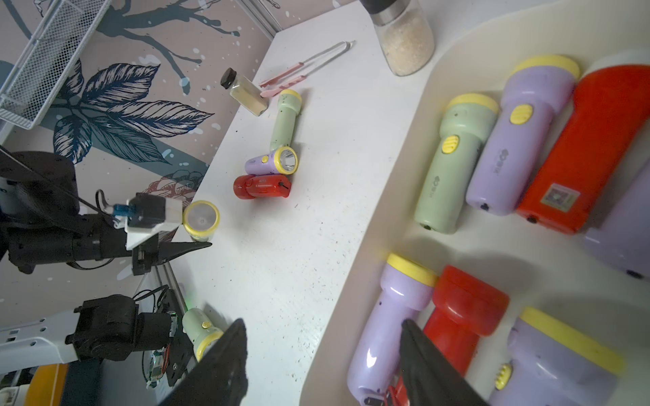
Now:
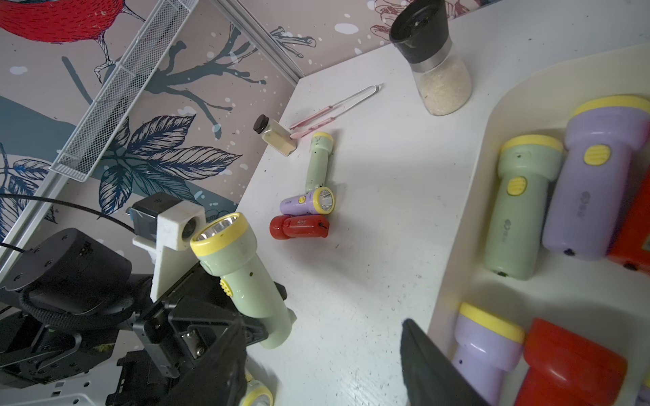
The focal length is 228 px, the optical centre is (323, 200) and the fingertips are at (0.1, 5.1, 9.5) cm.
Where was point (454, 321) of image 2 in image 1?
[380, 270]
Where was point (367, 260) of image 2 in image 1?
[321, 219]
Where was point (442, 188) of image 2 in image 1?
[391, 149]
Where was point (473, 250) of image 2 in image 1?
[407, 206]
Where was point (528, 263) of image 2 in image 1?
[450, 217]
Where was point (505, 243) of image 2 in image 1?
[432, 198]
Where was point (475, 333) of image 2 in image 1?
[394, 278]
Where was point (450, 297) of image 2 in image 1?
[378, 248]
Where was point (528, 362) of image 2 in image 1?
[434, 302]
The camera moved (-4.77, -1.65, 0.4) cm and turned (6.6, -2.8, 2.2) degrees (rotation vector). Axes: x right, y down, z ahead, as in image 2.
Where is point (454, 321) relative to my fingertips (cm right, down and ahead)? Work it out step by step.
Same point in image 1: (380, 270)
Lens distortion: small
With the camera's turn undone = (380, 270) rotated by (-6.6, 2.8, -2.2) degrees = (398, 299)
Disparity in x = 398 - 454 = -56 px
Pixels from centre = 398 - 323 = 75 px
Depth = (focal length · move right - pixels from centre · move ahead) / disparity = (228 · (-4.77) - 75 · 0.4) / (-56) = (-1087.56 - 30) / (-56) = -1117.56 / (-56) = 20.0 cm
Right of the camera ≈ 11.5 cm
Down from the camera ≈ 9.9 cm
Offset = (right, down, depth) - fingertips = (11.5, 9.9, 20.0) - (0.1, 5.1, 9.5) = (11.4, 4.8, 10.5) cm
Between the fingers? no
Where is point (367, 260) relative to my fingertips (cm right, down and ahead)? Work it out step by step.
Same point in image 1: (321, 219)
Lens distortion: small
With the camera's turn undone = (321, 219) rotated by (-6.6, 2.8, -2.2) degrees = (333, 246)
Disparity in x = 333 - 367 = -34 px
Pixels from centre = 333 - 323 = 10 px
Depth = (focal length · move right - pixels from centre · move ahead) / disparity = (228 · (-4.77) - 10 · 0.4) / (-34) = (-1087.56 - 4) / (-34) = -1091.56 / (-34) = 32.1 cm
Right of the camera ≈ 6.3 cm
Down from the camera ≈ 7.9 cm
Offset = (right, down, depth) - fingertips = (6.3, 7.9, 32.1) - (0.1, 5.1, 9.5) = (6.2, 2.8, 22.6) cm
Between the fingers? no
